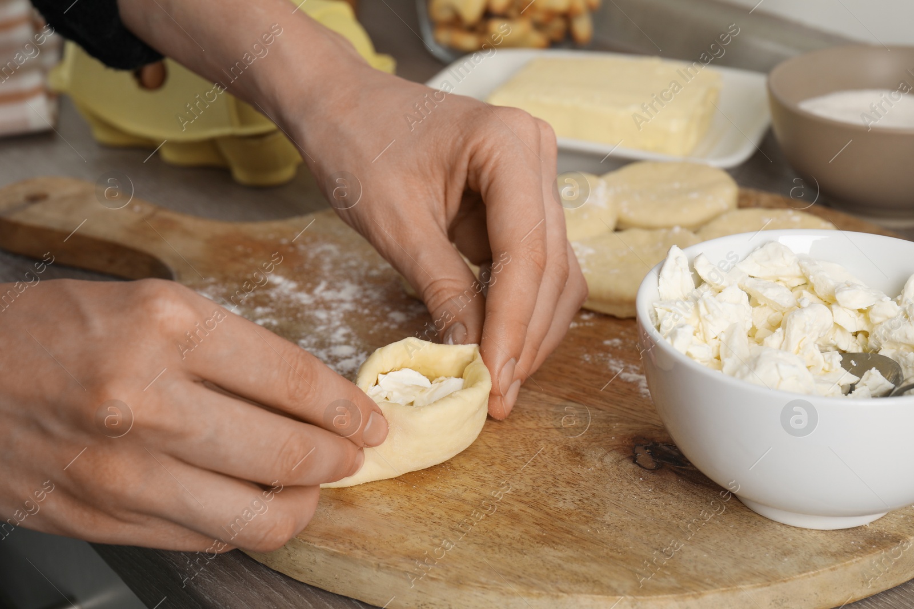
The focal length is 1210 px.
Q: What distance separates the white rectangular plate located at (711, 150) from the camera?
A: About 0.694m.
Q: Which one is more in the foreground, the block of butter located at (619, 100) or the surface at (67, 430)?
A: The surface at (67, 430).
Q: Estimate the real-world distance between the metal spoon located at (877, 363) and the white rectangular plate located at (711, 150).
A: About 0.297m.
